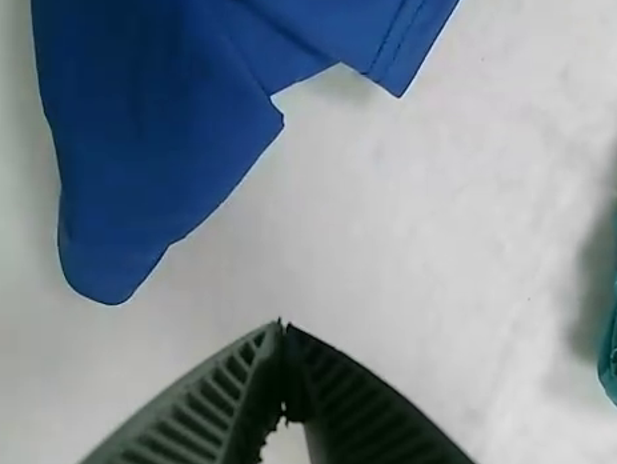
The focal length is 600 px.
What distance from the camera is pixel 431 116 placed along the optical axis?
0.240m

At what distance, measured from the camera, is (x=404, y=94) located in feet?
0.737

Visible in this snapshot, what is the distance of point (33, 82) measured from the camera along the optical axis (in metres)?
0.262

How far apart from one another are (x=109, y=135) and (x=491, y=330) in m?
0.167

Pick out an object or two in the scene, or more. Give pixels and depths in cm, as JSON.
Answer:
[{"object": "blue shirt", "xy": [187, 42], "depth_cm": 19.7}]

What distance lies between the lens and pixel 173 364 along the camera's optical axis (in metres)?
0.273

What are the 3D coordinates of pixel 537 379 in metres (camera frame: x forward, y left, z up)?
(0.250, -0.096, -0.061)

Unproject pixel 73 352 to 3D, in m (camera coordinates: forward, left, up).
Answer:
(0.279, 0.107, -0.055)

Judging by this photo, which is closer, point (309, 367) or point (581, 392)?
point (309, 367)

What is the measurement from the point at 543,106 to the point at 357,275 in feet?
0.327

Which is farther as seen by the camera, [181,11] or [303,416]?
[181,11]

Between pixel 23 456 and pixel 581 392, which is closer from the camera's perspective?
pixel 581 392

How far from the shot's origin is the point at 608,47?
0.743 ft

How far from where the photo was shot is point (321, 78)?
24.4 cm

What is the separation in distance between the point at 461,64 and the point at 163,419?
187 millimetres

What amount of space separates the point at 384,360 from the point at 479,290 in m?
0.050

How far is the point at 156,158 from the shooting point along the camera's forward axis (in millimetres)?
210

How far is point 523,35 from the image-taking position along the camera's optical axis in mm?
230
